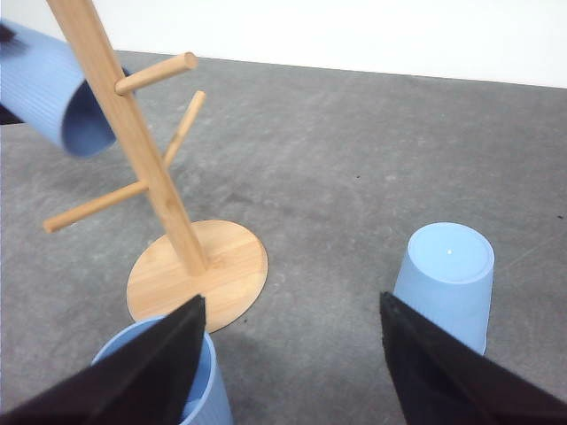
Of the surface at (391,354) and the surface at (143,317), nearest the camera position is the surface at (391,354).
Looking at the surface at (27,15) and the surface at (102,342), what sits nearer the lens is the surface at (102,342).
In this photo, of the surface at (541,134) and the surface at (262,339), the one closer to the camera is the surface at (262,339).
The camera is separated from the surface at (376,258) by 0.421 m.
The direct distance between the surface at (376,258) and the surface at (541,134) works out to 0.308 m.
